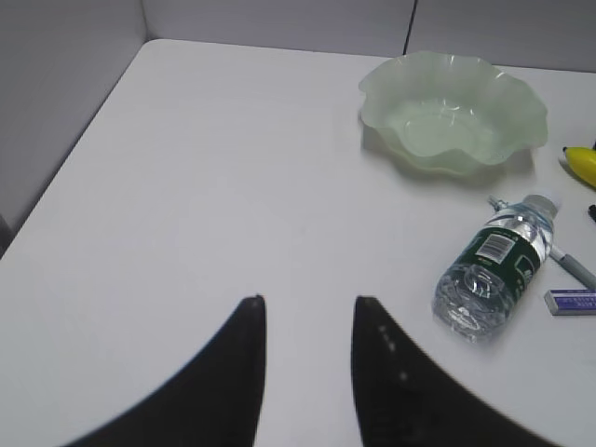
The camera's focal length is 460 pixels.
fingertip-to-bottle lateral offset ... Right by 15.1 cm
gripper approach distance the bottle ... 22.9 cm
